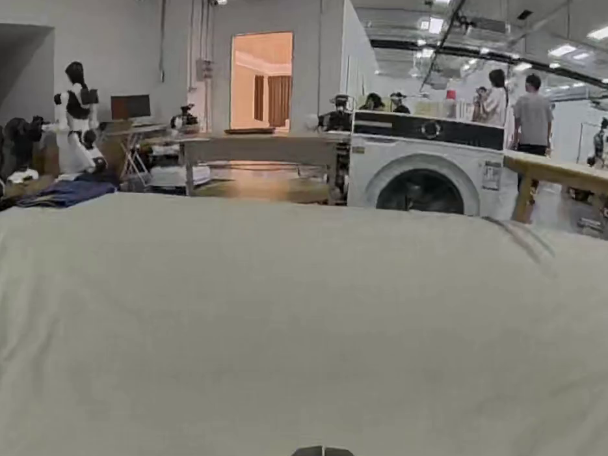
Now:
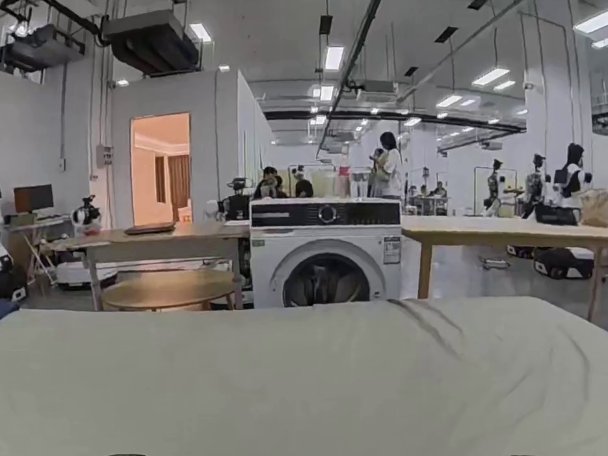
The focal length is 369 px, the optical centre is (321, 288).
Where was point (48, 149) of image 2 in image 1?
[146, 62]
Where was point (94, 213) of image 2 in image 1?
[192, 121]
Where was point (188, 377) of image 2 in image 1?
[278, 249]
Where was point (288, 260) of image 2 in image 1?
[386, 170]
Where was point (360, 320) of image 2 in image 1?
[453, 226]
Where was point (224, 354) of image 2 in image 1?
[316, 236]
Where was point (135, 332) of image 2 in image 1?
[228, 213]
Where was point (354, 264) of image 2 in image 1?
[451, 184]
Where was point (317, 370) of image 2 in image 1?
[406, 259]
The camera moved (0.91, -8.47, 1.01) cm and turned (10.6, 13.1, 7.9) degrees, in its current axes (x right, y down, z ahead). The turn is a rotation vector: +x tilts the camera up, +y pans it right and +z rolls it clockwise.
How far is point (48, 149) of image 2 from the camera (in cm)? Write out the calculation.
Same point in image 1: (146, 62)
Lens distortion: too large to triangulate
Estimated depth ≈ 461.4 cm
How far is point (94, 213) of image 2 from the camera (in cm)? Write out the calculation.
Same point in image 1: (192, 121)
Lens distortion: too large to triangulate
Estimated depth ≈ 332.9 cm
